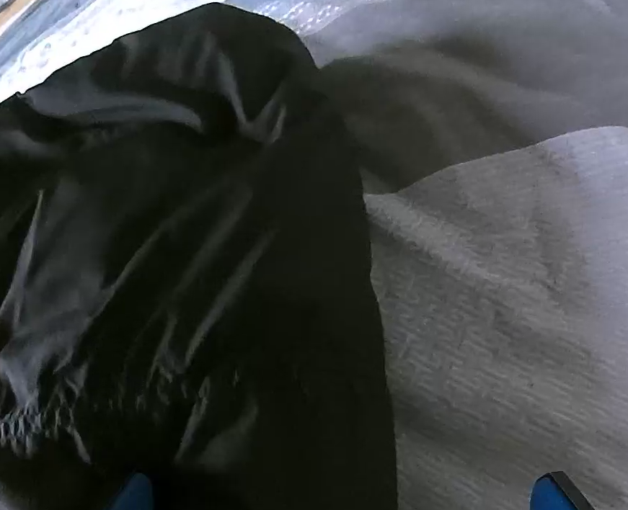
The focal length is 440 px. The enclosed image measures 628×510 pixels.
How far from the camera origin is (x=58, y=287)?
119mm

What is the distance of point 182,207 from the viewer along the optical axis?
129 mm

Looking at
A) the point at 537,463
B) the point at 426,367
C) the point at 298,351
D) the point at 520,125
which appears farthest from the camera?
the point at 520,125

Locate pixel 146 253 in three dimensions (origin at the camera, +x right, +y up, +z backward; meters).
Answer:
(-0.047, 0.002, -0.119)

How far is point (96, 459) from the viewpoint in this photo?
0.09 m

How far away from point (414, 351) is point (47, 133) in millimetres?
184

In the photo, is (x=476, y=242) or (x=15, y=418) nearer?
(x=15, y=418)

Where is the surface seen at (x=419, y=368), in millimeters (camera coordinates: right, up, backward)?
(41, -43, -164)

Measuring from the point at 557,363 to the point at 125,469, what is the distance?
15.1 centimetres

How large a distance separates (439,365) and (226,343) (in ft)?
0.30

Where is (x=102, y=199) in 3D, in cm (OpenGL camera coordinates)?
(-7.1, 2.1, -13.7)

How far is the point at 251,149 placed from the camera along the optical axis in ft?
0.48

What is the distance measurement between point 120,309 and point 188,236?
0.090 feet

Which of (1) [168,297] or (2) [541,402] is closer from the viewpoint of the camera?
(1) [168,297]

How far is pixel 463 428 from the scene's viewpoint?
14.8 cm

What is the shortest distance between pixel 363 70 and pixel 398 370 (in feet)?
0.56

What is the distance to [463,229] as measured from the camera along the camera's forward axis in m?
0.18

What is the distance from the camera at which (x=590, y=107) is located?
0.19 m

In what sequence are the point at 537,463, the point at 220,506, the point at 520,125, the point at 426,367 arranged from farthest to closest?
the point at 520,125, the point at 426,367, the point at 537,463, the point at 220,506

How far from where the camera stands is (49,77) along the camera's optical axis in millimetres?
174

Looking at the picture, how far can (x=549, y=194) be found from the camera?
0.18 metres

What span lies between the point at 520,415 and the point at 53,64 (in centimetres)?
61.5

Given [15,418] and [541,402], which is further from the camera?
[541,402]
